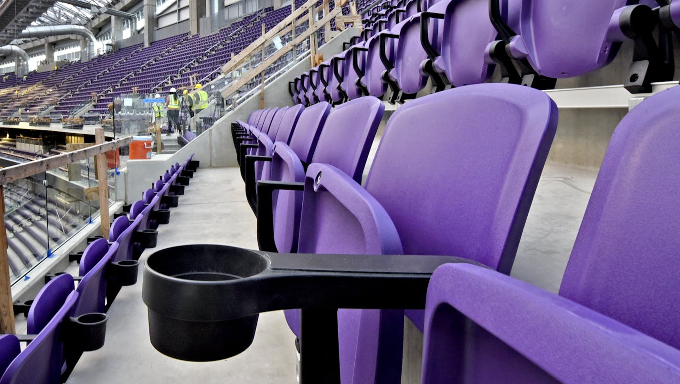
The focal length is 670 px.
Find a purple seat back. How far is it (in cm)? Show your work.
Pixel: (492, 175)
Opposite edges: (407, 312), (523, 88)
Apparent size = √((523 - 407)² + (312 - 88)²) = 252 px
True size ≈ 53.2 cm
Depth = focal length · true size / apparent size = 670 · 53.2 / 252 = 141.4 cm
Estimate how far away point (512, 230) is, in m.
1.276
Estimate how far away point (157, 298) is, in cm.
112.8
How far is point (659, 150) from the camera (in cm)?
106.6
